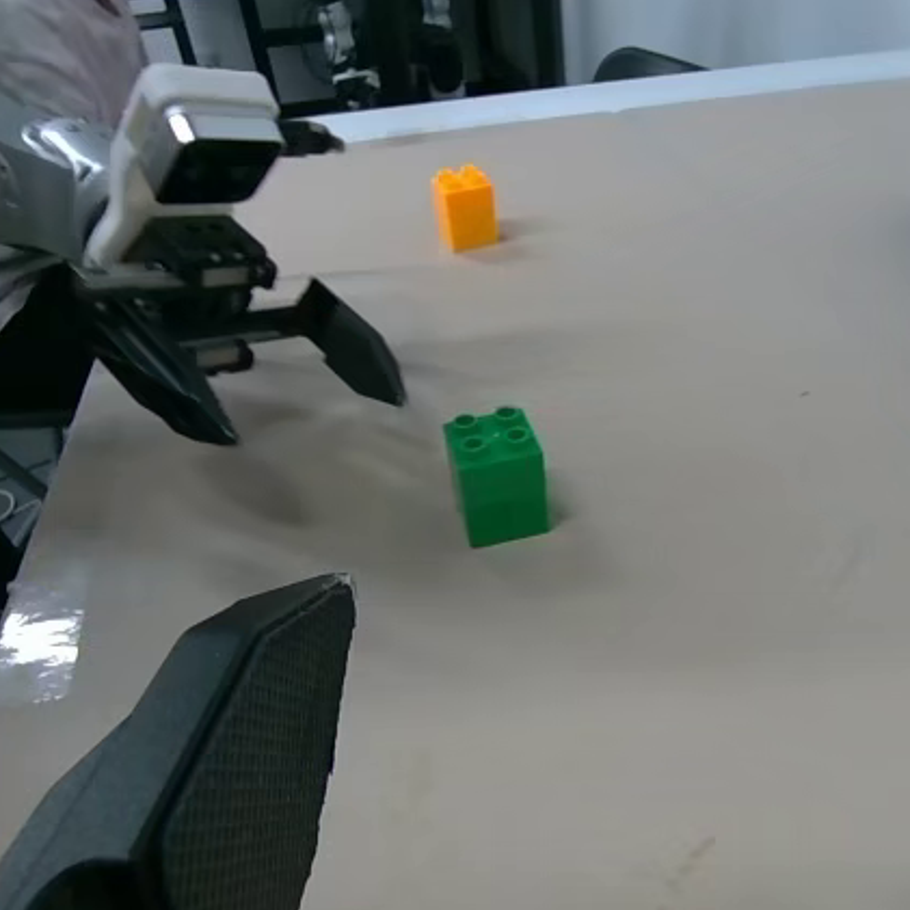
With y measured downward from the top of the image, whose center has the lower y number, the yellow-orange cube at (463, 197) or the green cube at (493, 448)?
the yellow-orange cube
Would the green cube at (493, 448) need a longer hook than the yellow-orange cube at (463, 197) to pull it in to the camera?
no
